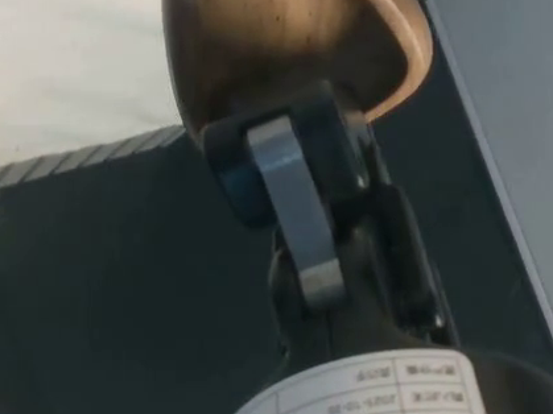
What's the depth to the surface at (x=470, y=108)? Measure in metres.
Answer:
About 1.473 metres
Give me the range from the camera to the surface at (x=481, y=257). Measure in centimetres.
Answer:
About 142.2 centimetres
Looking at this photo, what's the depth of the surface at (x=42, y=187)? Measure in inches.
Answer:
About 40.0 inches
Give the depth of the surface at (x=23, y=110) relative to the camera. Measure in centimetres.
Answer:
About 69.4 centimetres
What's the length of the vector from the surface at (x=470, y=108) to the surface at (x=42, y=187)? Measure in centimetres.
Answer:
About 80.4 centimetres
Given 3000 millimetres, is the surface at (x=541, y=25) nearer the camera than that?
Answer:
Yes
